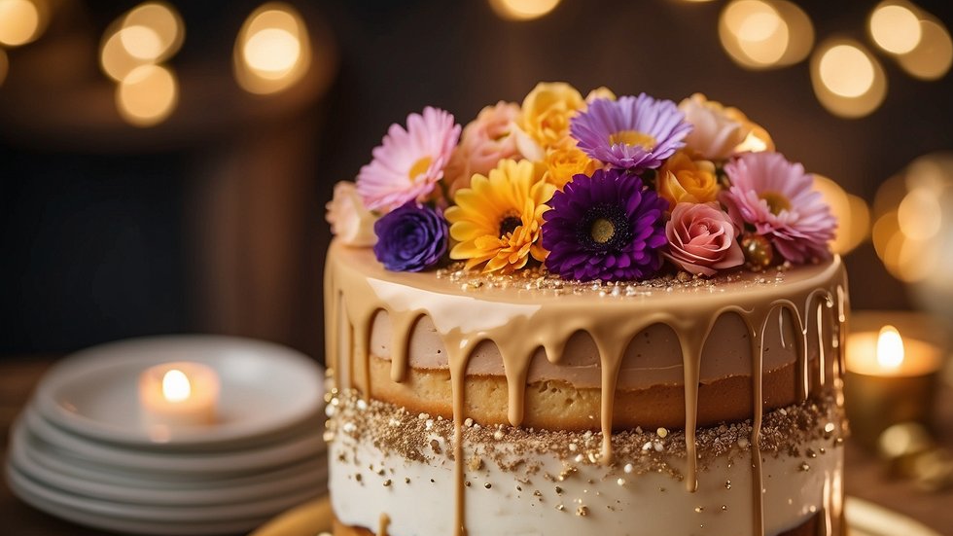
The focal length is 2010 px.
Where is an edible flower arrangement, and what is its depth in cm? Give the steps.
Location: (582, 189)
Endpoints: (335, 189), (820, 196)
Size in the image = sqrt((820 - 335)^2 + (196 - 189)^2) = 485 px
True size ≈ 19.3 cm
Distance = focal length * true size / size in the image = 2010 * 19.3 / 485 = 80.0 cm
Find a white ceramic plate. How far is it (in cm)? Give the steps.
Location: (153, 493)
Endpoints: (9, 460), (322, 491)
Size in the image = sqrt((322 - 9)^2 + (491 - 460)^2) = 315 px
True size ≈ 15.1 cm
Distance = focal length * true size / size in the image = 2010 * 15.1 / 315 = 96.4 cm
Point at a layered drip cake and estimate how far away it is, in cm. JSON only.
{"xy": [584, 381], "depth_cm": 75.5}
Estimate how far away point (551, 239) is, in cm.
77.4
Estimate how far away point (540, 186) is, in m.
0.788
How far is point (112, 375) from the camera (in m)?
1.054
